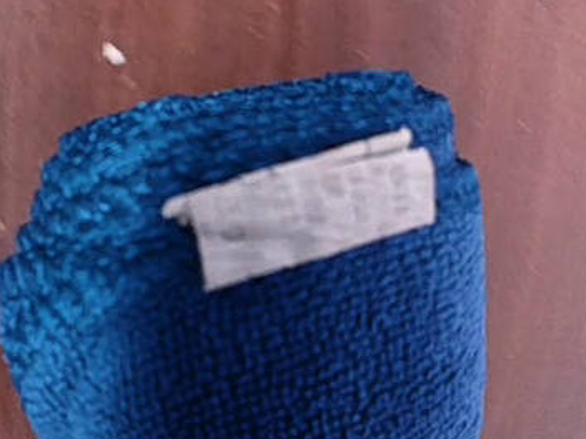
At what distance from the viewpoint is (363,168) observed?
2.43 inches

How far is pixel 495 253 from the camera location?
0.520 ft

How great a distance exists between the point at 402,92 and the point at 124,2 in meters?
0.07

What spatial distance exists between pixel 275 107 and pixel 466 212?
2.7 centimetres

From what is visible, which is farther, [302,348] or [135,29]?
[135,29]

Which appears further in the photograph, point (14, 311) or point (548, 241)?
point (548, 241)

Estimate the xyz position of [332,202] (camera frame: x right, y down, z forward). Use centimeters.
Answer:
(0.4, -0.2, 6.0)

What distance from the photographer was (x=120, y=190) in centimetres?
6.0

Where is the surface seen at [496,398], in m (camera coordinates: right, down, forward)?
(0.067, 0.057, 0.170)

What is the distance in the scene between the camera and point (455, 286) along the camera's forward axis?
0.216 ft

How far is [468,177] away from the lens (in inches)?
2.74

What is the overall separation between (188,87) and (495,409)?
138 mm

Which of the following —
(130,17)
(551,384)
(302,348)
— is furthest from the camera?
(551,384)

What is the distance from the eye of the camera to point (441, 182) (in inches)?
2.60

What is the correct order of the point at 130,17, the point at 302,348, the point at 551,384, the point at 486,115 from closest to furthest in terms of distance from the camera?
the point at 302,348 → the point at 130,17 → the point at 486,115 → the point at 551,384

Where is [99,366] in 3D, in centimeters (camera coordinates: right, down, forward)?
(-2.1, 1.6, 5.8)

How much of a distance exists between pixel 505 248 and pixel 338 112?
0.11 m

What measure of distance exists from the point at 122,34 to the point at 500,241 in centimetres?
11.7

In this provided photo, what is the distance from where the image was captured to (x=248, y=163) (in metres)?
0.06

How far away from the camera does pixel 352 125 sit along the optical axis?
64mm

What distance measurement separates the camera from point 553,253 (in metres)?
0.17

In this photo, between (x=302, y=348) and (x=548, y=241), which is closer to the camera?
(x=302, y=348)

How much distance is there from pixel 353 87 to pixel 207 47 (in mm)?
59
